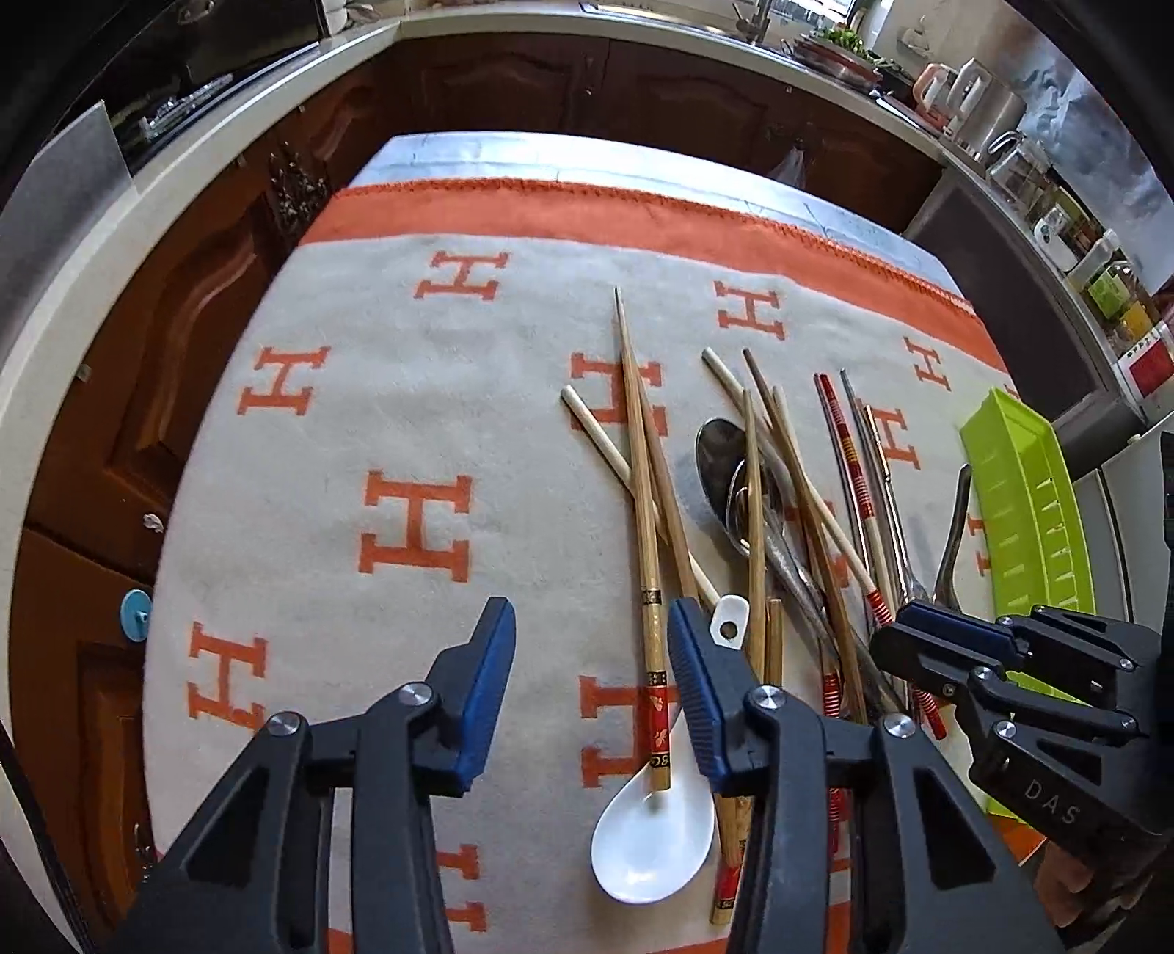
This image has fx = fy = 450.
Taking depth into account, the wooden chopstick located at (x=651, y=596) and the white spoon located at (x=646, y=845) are 9.6 cm apart.
